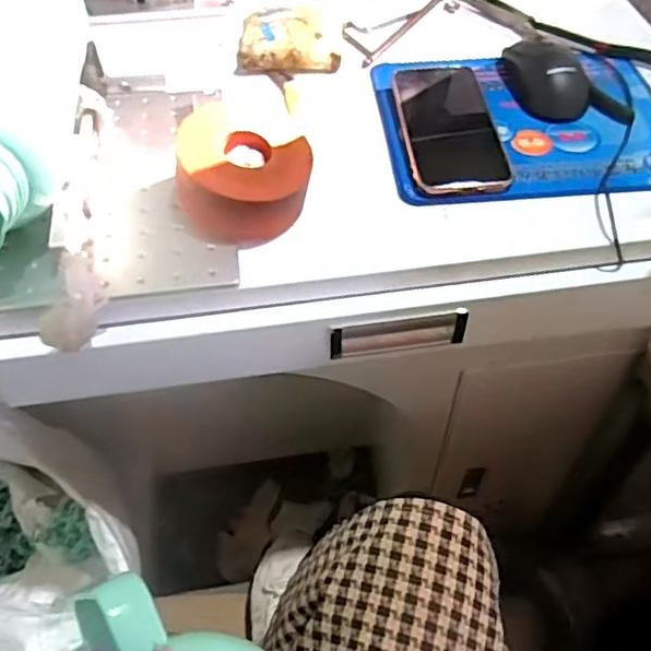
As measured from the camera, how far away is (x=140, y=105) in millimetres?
604

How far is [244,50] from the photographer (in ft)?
2.06

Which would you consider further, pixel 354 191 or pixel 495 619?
pixel 354 191

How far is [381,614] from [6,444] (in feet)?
1.42

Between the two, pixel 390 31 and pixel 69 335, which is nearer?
pixel 69 335

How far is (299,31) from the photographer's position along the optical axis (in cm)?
63.7

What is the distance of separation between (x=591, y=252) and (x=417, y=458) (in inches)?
14.18

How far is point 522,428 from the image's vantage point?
27.42 inches

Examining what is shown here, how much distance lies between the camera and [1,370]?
477mm

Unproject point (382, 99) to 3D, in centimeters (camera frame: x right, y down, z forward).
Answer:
(5.3, -20.9, 61.3)

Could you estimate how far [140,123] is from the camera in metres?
0.58

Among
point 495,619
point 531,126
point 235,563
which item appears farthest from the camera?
point 235,563

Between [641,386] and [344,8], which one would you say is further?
[344,8]

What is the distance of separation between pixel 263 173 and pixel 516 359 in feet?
0.90

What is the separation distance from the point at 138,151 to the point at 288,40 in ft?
0.61

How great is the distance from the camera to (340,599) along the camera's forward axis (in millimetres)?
413

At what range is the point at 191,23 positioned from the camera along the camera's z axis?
2.282 feet

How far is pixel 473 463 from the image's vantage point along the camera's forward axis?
74.9cm

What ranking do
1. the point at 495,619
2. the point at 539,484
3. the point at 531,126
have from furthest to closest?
the point at 539,484, the point at 531,126, the point at 495,619

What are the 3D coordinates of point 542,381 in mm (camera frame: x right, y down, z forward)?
(206, 53, 622)

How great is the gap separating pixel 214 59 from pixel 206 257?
0.28 m

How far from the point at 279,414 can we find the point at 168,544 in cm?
26.5

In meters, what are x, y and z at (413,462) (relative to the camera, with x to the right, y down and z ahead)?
(0.106, 0.164, 0.788)
